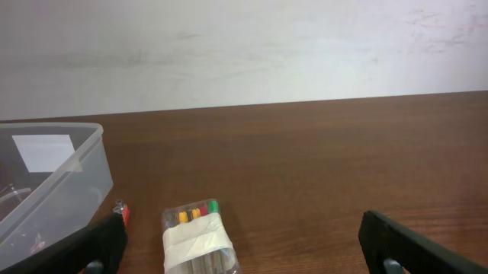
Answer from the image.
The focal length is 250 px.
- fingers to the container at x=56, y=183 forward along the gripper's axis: 0.128 m
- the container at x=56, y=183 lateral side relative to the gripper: left
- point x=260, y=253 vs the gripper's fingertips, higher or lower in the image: lower
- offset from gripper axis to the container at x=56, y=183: left 0.188 m, down 0.077 m
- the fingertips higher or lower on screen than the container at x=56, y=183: lower
